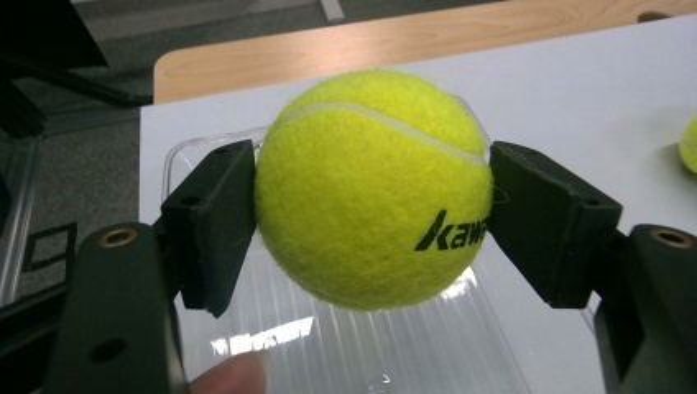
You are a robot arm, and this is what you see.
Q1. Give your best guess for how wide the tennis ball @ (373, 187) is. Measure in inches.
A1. about 2.1 in

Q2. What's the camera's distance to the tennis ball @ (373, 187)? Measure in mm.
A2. about 66 mm

